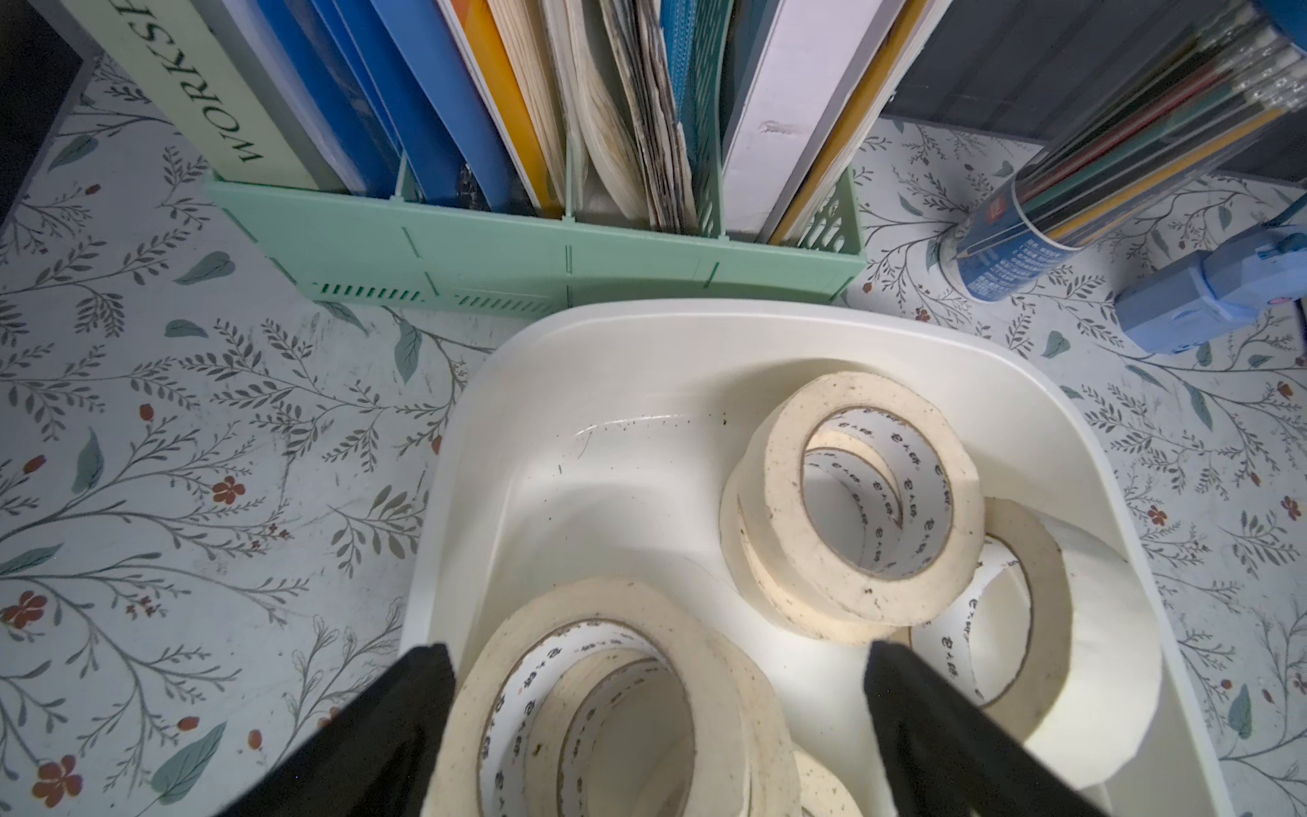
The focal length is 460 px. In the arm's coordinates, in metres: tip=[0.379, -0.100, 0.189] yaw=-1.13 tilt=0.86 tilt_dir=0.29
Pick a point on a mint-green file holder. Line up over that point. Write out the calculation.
Mint-green file holder: at (566, 260)
Where the gripper would land: (612, 634)
Offset right in the image: about -0.029 m
Offset up in the image: about 0.174 m
Image right, in the arm's axes = (cos(yaw), sin(yaw)) = (cos(-1.13), sin(-1.13)) = (0.427, -0.904)
Image up, in the arm's axes = (-sin(yaw), cos(yaw)) = (0.904, 0.427)
Move = offset right * image right + offset up * image up = -0.029 * (0.427, -0.904) + 0.174 * (0.904, 0.427) = (0.145, 0.101) m
Goal = tip + move = (0.379, -0.100) + (0.145, 0.101) = (0.524, 0.001) m
Length of the move = sqrt(0.145^2 + 0.101^2) = 0.177 m
Lined up before moving (within 0.02 m)? 0.177 >= 0.02, so no
